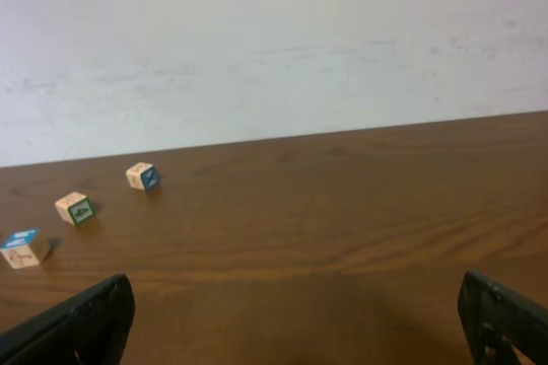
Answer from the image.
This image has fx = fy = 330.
jaw tip to the block at (x=24, y=248) distance	15.7 in
distance from fingertips to the blue-faced cube at (x=142, y=173)	17.6 in
